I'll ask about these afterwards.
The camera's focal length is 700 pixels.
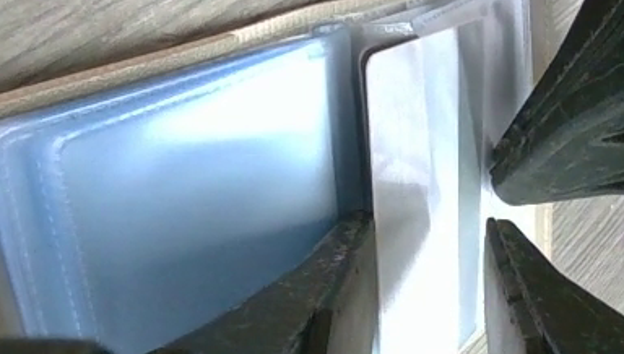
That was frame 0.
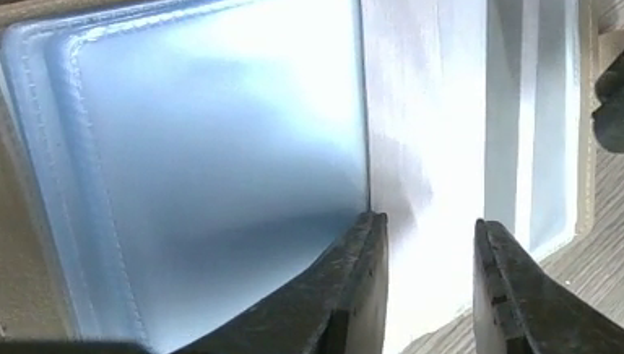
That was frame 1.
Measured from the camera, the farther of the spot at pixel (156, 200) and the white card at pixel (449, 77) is the white card at pixel (449, 77).
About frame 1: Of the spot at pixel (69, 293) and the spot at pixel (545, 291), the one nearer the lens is the spot at pixel (545, 291).
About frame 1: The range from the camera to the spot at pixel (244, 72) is 13.3 centimeters.
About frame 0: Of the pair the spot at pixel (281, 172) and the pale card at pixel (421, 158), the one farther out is the pale card at pixel (421, 158).
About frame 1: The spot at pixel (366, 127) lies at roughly 15.2 centimeters from the camera.
